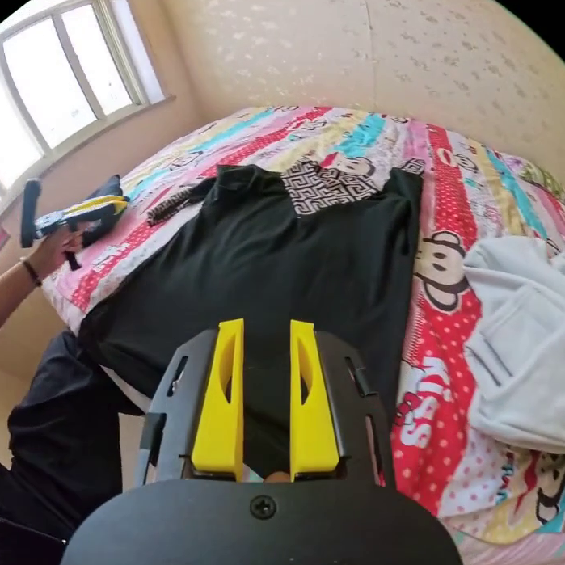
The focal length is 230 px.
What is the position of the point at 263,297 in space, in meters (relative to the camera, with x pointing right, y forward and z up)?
(-0.028, 0.323, -0.021)

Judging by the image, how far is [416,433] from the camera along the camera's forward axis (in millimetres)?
172

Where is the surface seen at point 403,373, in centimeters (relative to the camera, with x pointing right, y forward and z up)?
(14.7, 23.3, -10.0)

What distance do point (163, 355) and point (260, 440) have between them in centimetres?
16.7

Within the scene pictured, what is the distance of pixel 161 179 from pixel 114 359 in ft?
2.431

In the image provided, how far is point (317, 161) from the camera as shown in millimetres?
633

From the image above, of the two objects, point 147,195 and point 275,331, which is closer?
point 275,331

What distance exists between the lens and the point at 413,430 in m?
0.177

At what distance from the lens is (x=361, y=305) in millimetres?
309

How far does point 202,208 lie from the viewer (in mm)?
482

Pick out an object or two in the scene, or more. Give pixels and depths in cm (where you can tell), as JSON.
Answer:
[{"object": "white garment", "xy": [562, 341]}, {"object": "window", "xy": [36, 74]}, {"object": "black long sleeve", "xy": [279, 260], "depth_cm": 37.3}]

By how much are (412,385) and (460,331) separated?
5.02 inches

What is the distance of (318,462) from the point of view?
0.167 ft

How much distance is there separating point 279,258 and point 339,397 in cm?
31.6

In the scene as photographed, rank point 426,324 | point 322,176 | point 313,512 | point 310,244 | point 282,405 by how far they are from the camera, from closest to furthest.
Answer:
point 313,512
point 282,405
point 426,324
point 310,244
point 322,176

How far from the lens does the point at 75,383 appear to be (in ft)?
0.999

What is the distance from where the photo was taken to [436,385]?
0.203 meters

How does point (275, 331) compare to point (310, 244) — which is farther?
point (310, 244)
